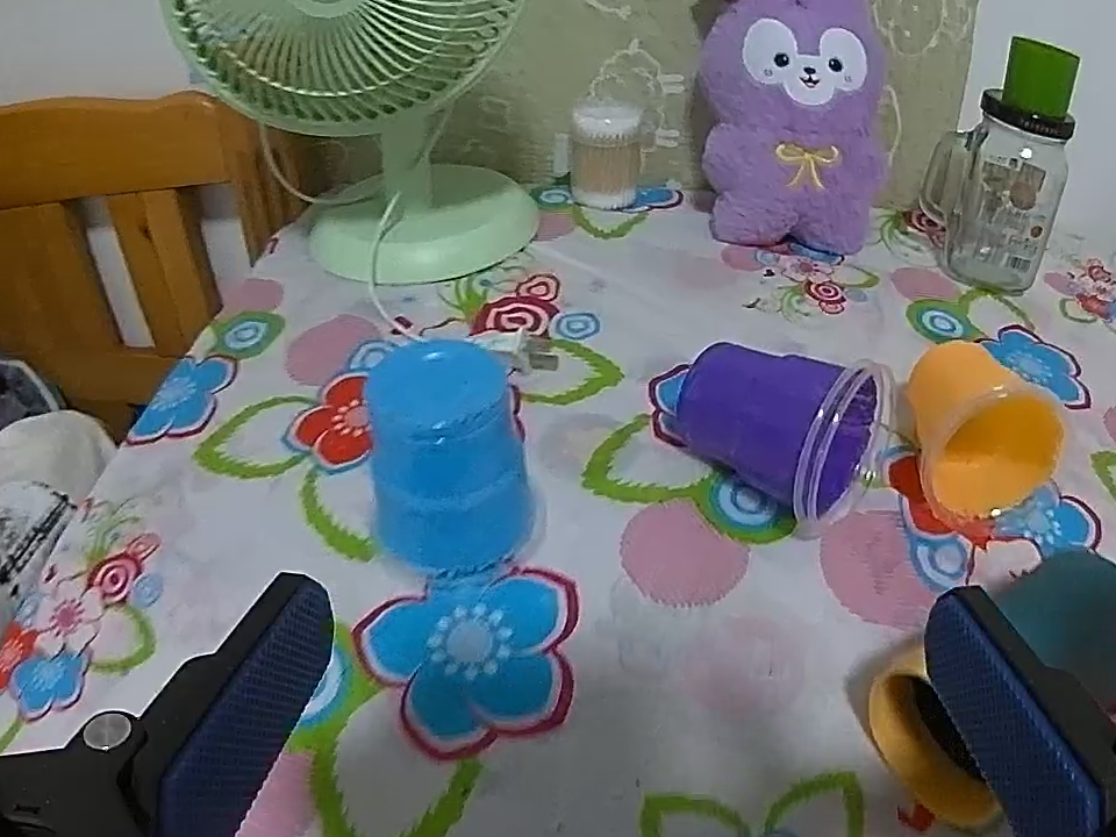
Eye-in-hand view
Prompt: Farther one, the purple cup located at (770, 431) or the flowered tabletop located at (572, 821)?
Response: The purple cup.

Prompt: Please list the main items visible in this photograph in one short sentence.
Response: The photograph shows a green fan, a container of cotton swabs, a purple plush toy, a glass jar with a handle, several colourful cups, a wooden chair and a floral tablecloth.

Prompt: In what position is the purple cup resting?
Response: Lying on its side

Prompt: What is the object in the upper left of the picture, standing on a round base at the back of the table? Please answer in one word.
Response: Fan

